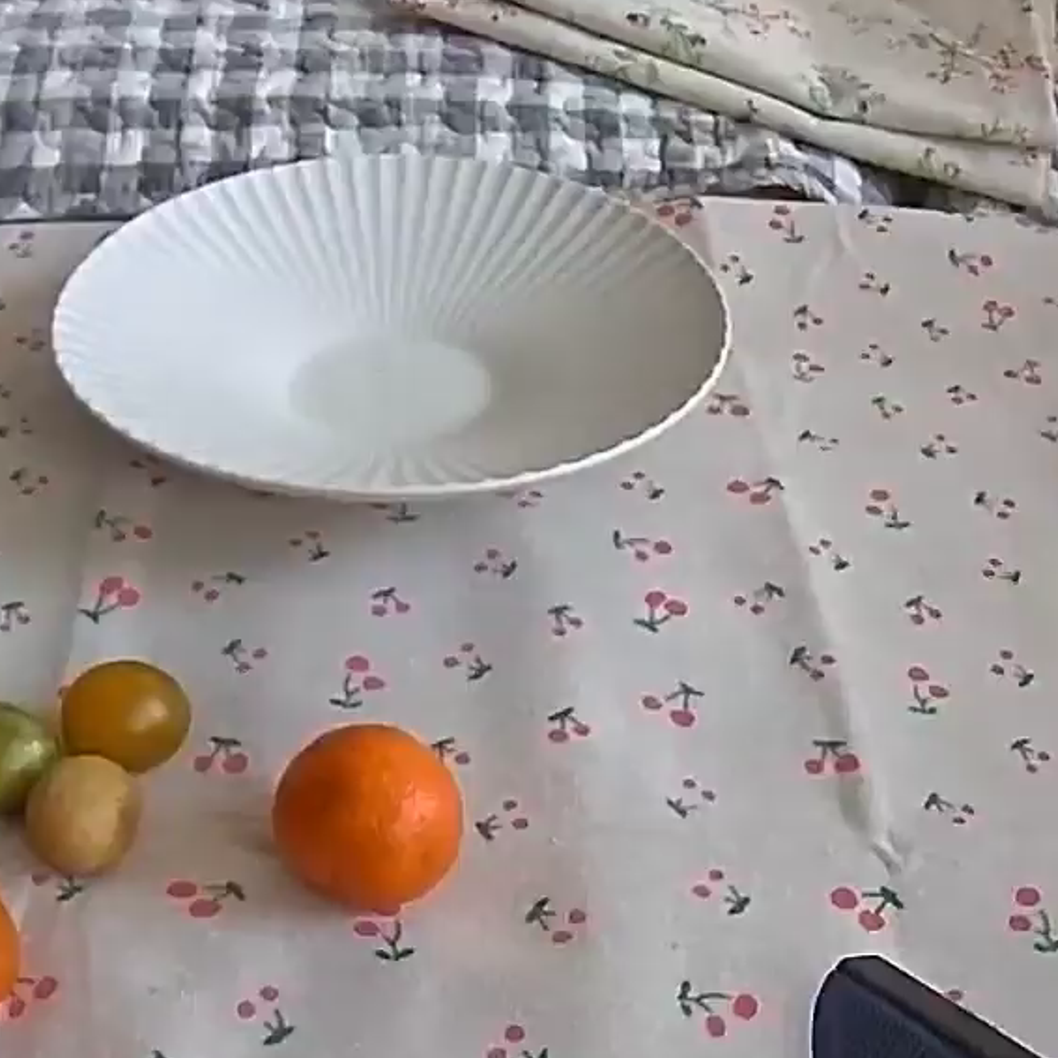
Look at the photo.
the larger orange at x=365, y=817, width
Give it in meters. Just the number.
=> 0.041
